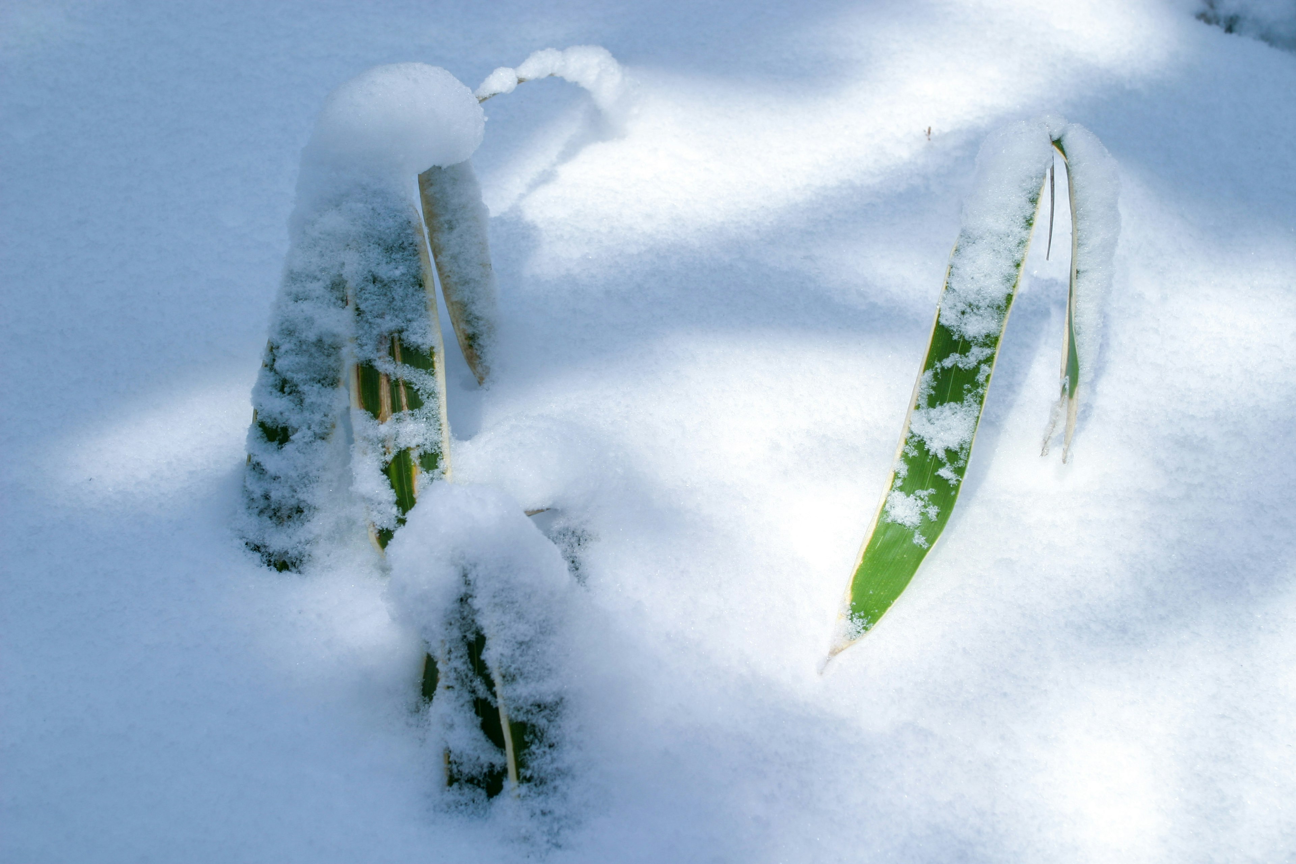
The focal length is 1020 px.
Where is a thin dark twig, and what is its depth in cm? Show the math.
Position in the image: (1050, 210)
Opposite edges: (1047, 259), (1051, 165)
Size in pixels = √((1051 - 1047)² + (259 - 165)²) = 94 px
Physical size ≈ 3.6 cm
Distance = focal length · physical size / size in pixels = 1020 · 3.6 / 94 = 39.1 cm
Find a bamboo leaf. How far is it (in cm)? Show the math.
Position in the image: (973, 355)
Opposite edges: (834, 654), (1067, 126)
Size in pixels = √((1067 - 834)² + (654 - 126)²) = 577 px
Physical size ≈ 18.2 cm
Distance = focal length · physical size / size in pixels = 1020 · 18.2 / 577 = 32.2 cm
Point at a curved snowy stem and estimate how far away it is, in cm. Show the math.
Position in the image: (565, 68)
Opposite edges: (486, 77), (623, 73)
Size in pixels = √((623 - 486)² + (77 - 73)²) = 137 px
Physical size ≈ 6.0 cm
Distance = focal length · physical size / size in pixels = 1020 · 6.0 / 137 = 44.7 cm
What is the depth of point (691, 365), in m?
0.395
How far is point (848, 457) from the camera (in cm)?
37.3
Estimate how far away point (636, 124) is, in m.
0.485
